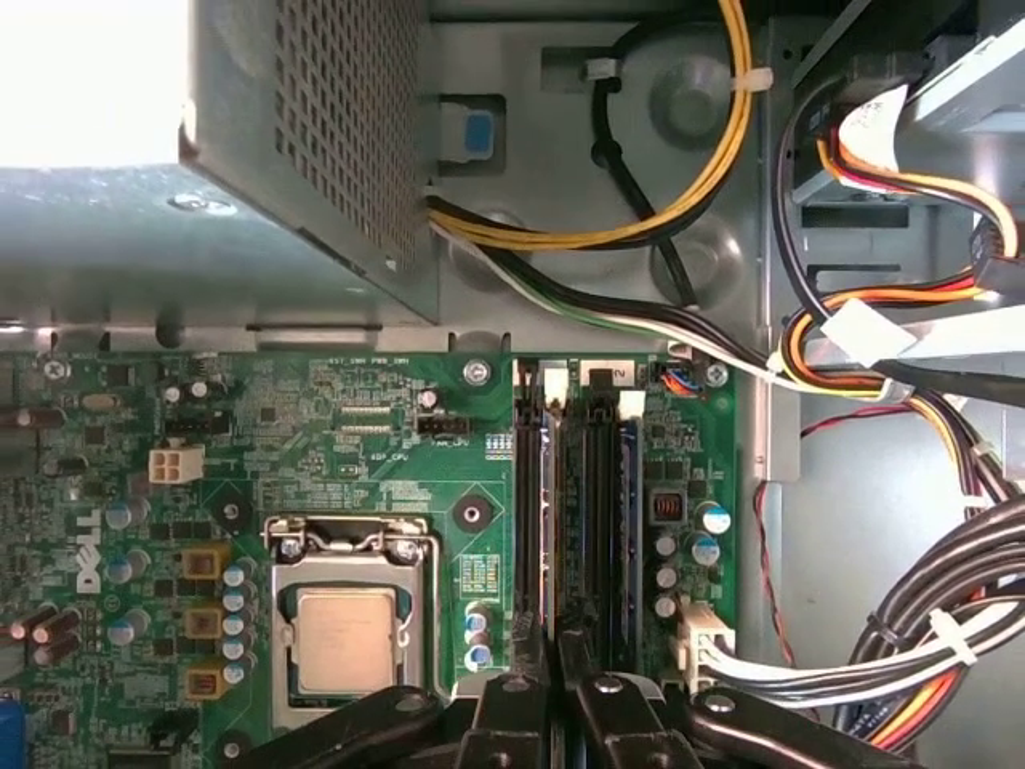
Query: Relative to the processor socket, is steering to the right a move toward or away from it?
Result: away from
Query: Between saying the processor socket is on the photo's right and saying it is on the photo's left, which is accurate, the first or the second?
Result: the second
